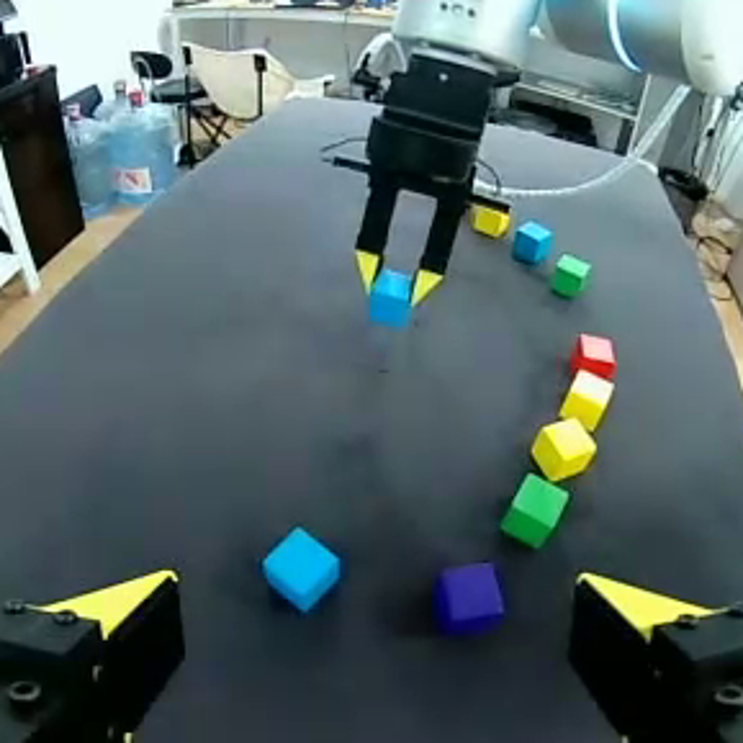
If the image is split into two equal columns numbered 0 and 1 from the right, which holds the green cube at 536,512, column 0 or column 1?
A. column 0
B. column 1

A.

Starting a slow upward pan at the bottom of the picture, which would a viewer see before the other: the yellow cube at 564,448 or the purple cube at 466,590?
A. the yellow cube
B. the purple cube

B.

So that the arms' paths don't cross, which object should the right-hand arm in the image handle, the purple cube at 466,590 or the blue cube at 302,566?
A. the purple cube
B. the blue cube

A.

If a banner gradually covered the image from the bottom up, which of the blue cube at 302,566 or the yellow cube at 564,448 would be hidden first?
A. the yellow cube
B. the blue cube

B.

Suppose the image is cut down the middle and the two halves trade places. Would the green cube at 536,512 then sit in the right-hand half?
A. no
B. yes

A.

